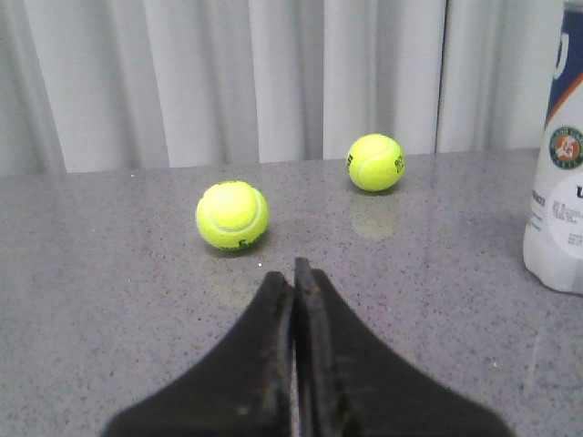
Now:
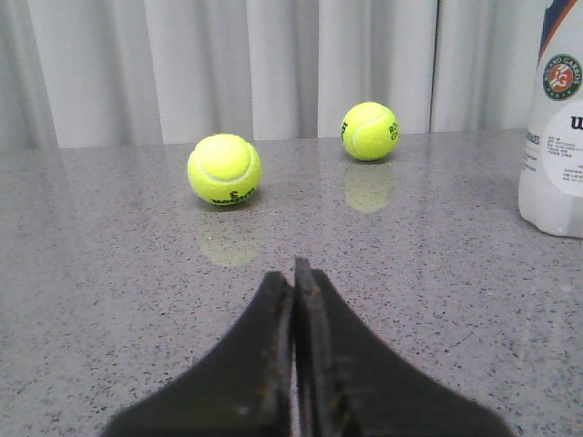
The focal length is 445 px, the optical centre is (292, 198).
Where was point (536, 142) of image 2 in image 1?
[542, 204]
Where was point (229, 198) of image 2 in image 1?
[237, 245]
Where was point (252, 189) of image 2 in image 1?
[260, 234]
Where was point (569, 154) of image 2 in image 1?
[574, 220]
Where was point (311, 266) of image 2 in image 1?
hidden
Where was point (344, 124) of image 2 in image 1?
[350, 156]
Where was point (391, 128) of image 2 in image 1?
[396, 162]
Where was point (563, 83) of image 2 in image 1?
[569, 153]
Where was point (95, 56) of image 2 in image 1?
[99, 82]
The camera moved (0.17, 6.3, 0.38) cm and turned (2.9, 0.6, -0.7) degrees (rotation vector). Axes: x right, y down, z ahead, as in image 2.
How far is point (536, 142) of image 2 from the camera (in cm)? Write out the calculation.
Same point in image 1: (542, 204)
Lens distortion: small
Without the rotation = (542, 204) rotated by (-2.9, -0.6, 0.7) degrees = (536, 229)
Shift in y = 229 - 142 = 87 px
Pixels from centre = 229 - 198 = 31 px
Depth = (focal length * move down - pixels from centre * move ahead) / shift = (445 * 6.3 - 31 * 0.38) / 87 = (2803.5 - 11.78) / 87 = 2791.72 / 87 = 32.1 cm
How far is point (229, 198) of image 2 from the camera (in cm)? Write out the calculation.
Same point in image 1: (237, 245)
Lens distortion: small
Without the rotation = (237, 245) rotated by (-2.9, -0.6, 0.7) degrees = (231, 267)
Shift in y = 267 - 198 = 69 px
Pixels from centre = 267 - 198 = 69 px
Depth = (focal length * move down - pixels from centre * move ahead) / shift = (445 * 6.3 - 69 * 0.38) / 69 = (2803.5 - 26.22) / 69 = 2777.28 / 69 = 40.3 cm
